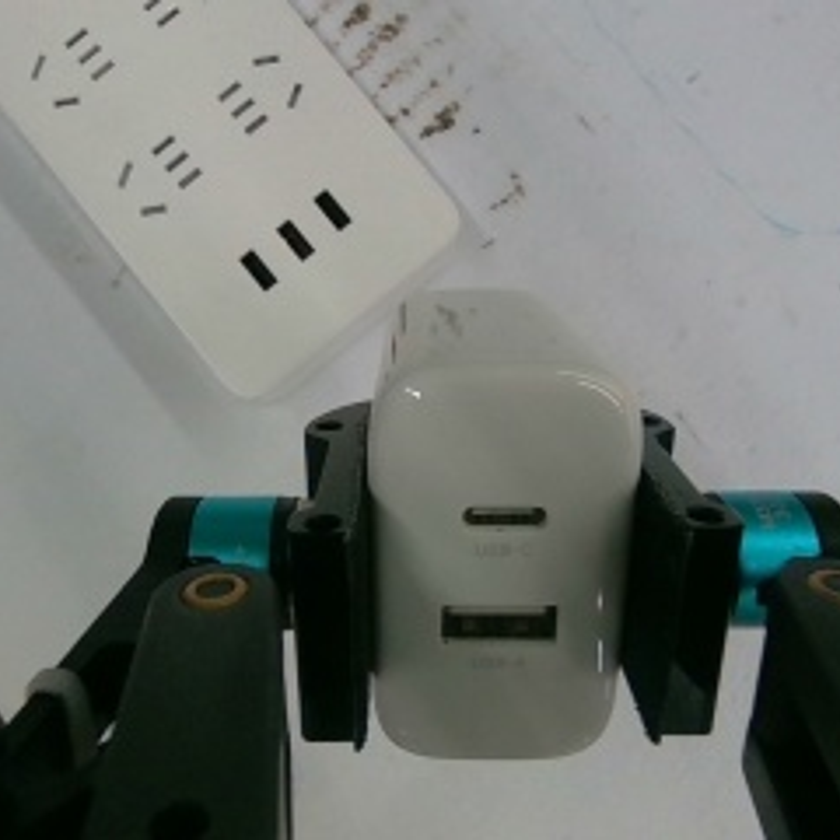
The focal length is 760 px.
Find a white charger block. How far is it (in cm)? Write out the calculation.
Position in the image: (502, 442)
Edge pixels: (376, 525), (628, 525)
Size in the image = 628 - 376 = 252 px
Real size ~ 2.8 cm
Depth = focal length * real size / size in the image = 760 * 2.8 / 252 = 8.4 cm
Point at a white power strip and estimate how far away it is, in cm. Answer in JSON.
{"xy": [271, 211], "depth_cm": 22.2}
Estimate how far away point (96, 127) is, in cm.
22.4
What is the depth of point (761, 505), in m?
0.087
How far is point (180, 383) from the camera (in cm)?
25.1
